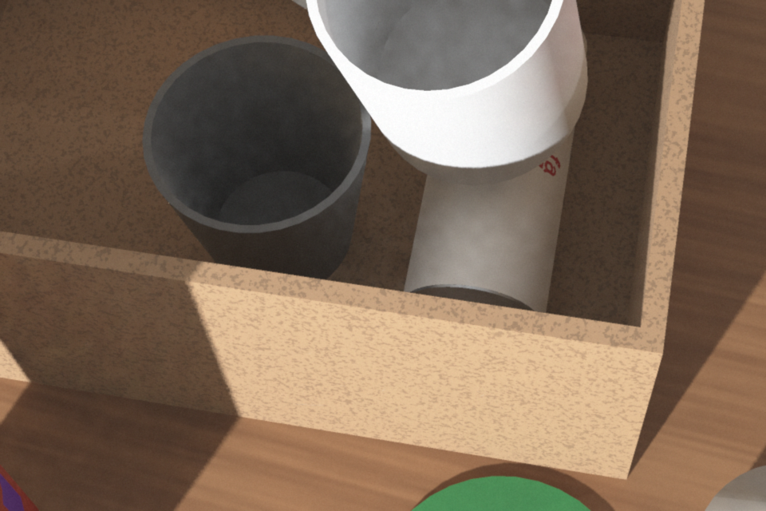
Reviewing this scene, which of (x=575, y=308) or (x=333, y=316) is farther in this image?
(x=575, y=308)

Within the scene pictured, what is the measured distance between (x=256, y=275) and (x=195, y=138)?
12.2cm

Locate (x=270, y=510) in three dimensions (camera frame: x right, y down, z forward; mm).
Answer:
(-42, 94, 564)

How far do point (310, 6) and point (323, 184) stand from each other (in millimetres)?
163

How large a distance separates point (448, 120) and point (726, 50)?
0.22 metres

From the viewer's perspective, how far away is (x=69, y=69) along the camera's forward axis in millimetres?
653

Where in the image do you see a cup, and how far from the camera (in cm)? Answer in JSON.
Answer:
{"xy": [262, 154], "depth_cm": 61.1}

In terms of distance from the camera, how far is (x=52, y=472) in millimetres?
576

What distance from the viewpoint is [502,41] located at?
554 millimetres

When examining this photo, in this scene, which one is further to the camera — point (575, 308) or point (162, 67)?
point (162, 67)

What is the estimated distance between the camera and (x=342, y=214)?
550mm

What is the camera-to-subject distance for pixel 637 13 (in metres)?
0.63

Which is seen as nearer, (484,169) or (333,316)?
(333,316)

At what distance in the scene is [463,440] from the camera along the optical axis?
0.56 meters

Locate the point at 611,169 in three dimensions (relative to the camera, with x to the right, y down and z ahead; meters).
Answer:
(0.093, -0.035, 0.618)

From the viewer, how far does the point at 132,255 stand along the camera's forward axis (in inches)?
18.88

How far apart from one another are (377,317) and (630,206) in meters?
0.17

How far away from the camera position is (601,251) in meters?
0.60
